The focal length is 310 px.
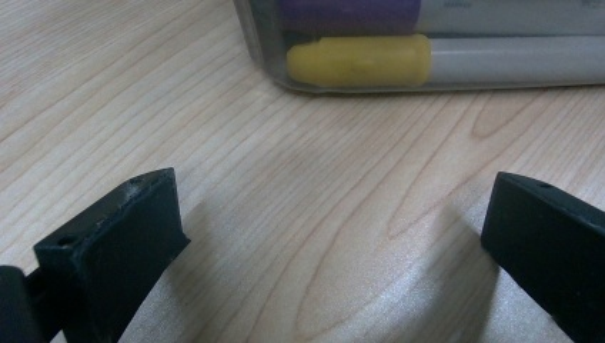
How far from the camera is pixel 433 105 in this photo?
0.120 meters

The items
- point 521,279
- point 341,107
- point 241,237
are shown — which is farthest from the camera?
point 341,107

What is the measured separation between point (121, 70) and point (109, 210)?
8.4 centimetres

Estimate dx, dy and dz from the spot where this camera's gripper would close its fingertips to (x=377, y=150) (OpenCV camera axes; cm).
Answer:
(1.7, -1.5, -0.2)

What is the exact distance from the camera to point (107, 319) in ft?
0.199

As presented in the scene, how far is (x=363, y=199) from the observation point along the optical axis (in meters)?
0.103

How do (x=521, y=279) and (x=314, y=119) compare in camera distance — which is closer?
(x=521, y=279)

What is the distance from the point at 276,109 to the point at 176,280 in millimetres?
68

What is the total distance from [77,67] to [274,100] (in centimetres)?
8.2

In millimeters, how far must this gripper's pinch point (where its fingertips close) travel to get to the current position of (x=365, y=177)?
15

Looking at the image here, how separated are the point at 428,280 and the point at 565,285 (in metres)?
0.035

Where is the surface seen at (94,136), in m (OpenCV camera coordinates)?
(-0.075, -0.013, 0.111)

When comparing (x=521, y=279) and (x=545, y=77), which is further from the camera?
(x=545, y=77)

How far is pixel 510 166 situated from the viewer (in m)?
0.109

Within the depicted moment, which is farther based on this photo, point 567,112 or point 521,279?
point 567,112

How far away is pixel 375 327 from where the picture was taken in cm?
8.7

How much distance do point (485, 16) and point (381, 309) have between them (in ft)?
0.304

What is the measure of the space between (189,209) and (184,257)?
0.016 m

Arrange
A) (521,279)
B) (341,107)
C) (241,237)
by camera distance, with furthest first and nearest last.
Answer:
(341,107), (241,237), (521,279)

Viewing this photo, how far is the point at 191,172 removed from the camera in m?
0.106

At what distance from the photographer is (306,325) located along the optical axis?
0.287ft

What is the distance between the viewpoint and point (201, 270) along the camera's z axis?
0.306ft

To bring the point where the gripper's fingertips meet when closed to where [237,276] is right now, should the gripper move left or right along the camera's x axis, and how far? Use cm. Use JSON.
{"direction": "left", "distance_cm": 2.9}

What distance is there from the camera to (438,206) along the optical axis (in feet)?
0.336

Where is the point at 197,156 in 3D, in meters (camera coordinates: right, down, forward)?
(-0.037, -0.005, 0.109)

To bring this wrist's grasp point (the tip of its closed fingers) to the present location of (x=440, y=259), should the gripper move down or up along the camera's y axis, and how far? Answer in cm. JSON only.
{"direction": "down", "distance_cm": 2.0}

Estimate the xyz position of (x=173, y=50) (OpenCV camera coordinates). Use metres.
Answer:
(-0.054, -0.050, 0.128)
